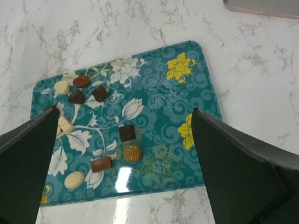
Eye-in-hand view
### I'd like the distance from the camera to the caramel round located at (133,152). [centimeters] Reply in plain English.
From the viewpoint of this photo, the caramel round located at (133,152) is 42.6 cm away.

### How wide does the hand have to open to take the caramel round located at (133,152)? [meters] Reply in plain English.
From the image, the width of the caramel round located at (133,152) is estimated at 0.030 m.

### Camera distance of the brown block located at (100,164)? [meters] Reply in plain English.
The camera is separated from the brown block located at (100,164) by 0.437 m.

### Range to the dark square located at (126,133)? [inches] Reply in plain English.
In this image, the depth of the dark square located at (126,133) is roughly 17.7 in.

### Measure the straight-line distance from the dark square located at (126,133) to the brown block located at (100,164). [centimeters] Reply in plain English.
A straight line from the dark square located at (126,133) to the brown block located at (100,164) would be 7.0 cm long.

